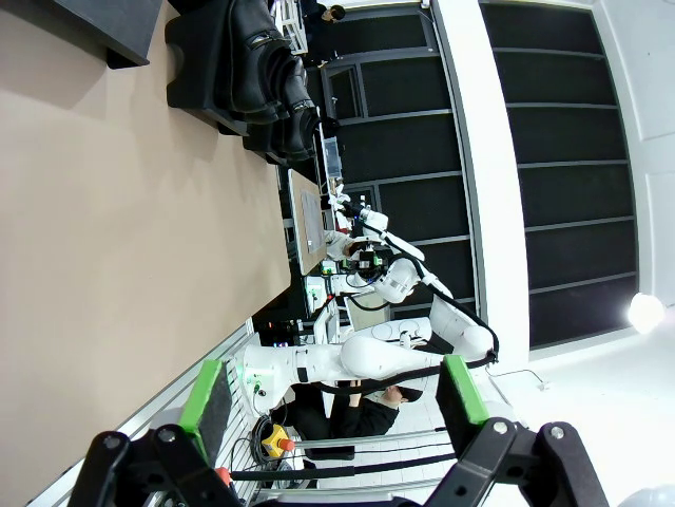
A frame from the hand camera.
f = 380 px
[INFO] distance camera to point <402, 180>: 4.8 m
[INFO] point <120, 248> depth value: 0.4 m
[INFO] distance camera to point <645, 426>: 2.3 m
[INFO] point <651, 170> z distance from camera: 3.5 m
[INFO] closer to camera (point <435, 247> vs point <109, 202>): point <109, 202>
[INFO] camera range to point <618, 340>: 4.1 m
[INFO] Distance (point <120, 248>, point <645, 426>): 3.7 m
